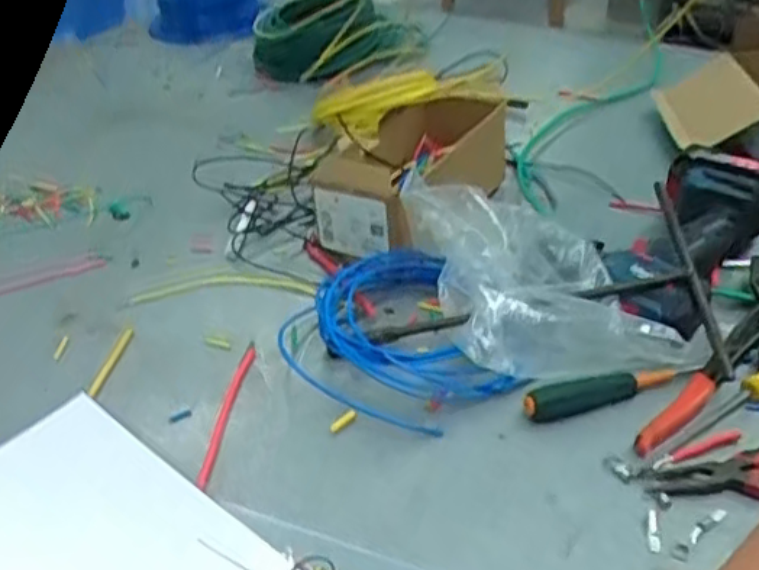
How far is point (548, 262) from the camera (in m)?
0.636
